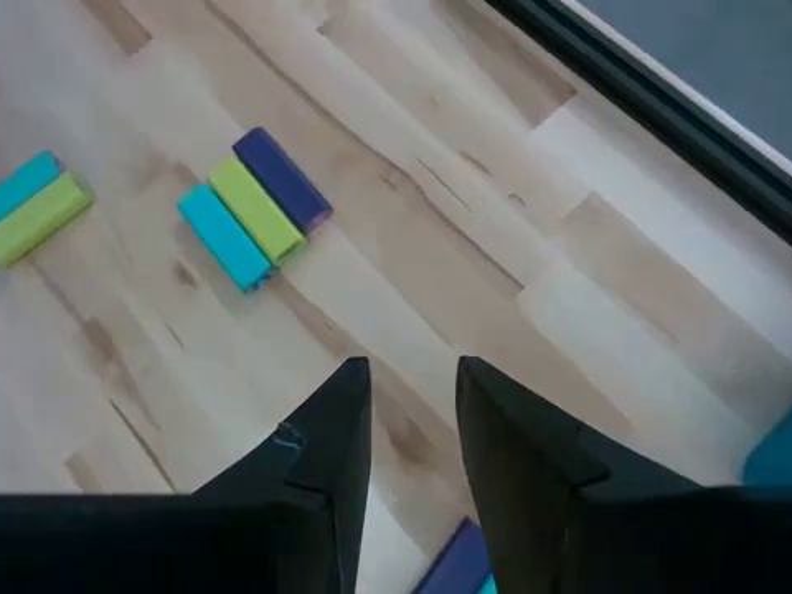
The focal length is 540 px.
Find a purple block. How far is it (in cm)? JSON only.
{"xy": [289, 188], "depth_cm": 33.5}
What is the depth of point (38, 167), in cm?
36.0
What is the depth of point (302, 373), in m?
0.320
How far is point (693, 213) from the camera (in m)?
0.317
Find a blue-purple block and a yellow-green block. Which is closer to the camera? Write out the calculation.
Blue-purple block: pixel (459, 570), depth: about 27.3 cm
Yellow-green block: pixel (63, 200), depth: about 35.2 cm
Compare the depths: 27.3 < 35.2
Closer: blue-purple block
